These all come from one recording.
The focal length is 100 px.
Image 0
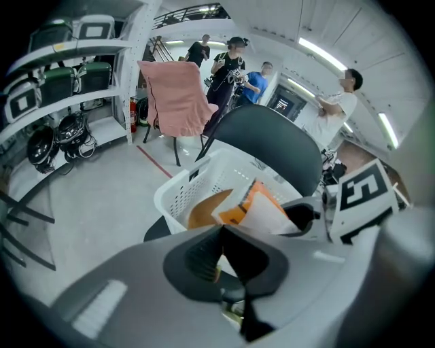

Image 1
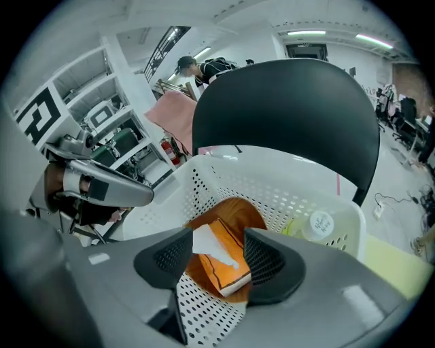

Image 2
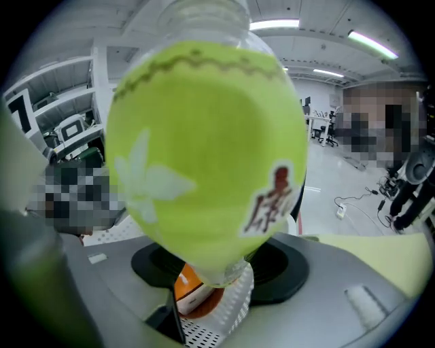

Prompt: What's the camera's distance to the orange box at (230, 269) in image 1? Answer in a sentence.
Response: The photo places the orange box at (230, 269) in image 1 at a depth of 14.1 cm.

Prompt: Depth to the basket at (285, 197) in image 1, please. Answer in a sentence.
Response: The range from the camera to the basket at (285, 197) in image 1 is 15.5 cm.

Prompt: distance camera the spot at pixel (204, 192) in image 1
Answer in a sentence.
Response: The range from the camera to the spot at pixel (204, 192) in image 1 is 31.3 cm.

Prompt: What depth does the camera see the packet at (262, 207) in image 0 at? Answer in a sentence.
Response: In camera coordinates, the packet at (262, 207) in image 0 has a depth of 13.2 cm.

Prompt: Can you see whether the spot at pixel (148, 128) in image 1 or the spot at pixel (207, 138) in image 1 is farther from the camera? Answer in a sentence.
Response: When the spot at pixel (148, 128) in image 1 and the spot at pixel (207, 138) in image 1 are compared by camera distance, the farther is the spot at pixel (148, 128) in image 1.

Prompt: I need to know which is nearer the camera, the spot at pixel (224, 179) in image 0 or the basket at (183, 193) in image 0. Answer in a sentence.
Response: Looking at the spot at pixel (224, 179) in image 0 and the basket at (183, 193) in image 0, what sits nearer the lens is the basket at (183, 193) in image 0.

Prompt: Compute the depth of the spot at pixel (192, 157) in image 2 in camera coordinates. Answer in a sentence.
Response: In camera coordinates, the spot at pixel (192, 157) in image 2 has a depth of 6.3 cm.

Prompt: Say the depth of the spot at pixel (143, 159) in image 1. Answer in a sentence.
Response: From where the picture was taken, the spot at pixel (143, 159) in image 1 is about 154.2 cm away.

